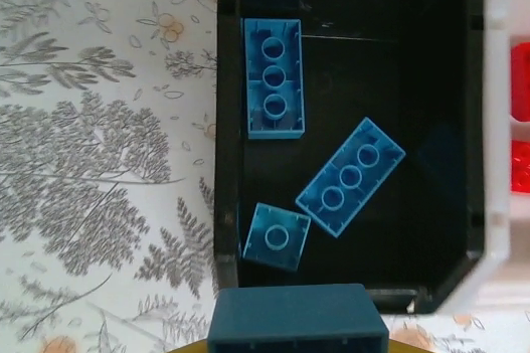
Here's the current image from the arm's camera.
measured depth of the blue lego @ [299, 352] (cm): 7.5
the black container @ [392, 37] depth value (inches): 9.5
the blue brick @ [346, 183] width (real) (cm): 3.1
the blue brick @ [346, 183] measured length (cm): 6.3
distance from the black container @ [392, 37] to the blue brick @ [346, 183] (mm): 98
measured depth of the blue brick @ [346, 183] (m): 0.224
